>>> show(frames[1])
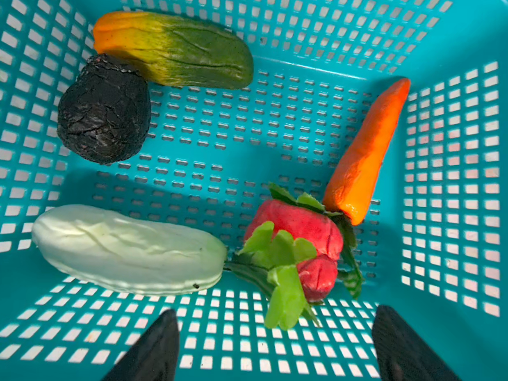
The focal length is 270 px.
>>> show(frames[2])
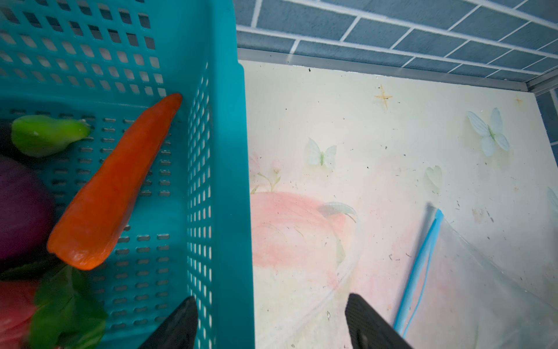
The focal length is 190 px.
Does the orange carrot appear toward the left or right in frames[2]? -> Left.
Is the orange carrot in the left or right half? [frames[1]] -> Right.
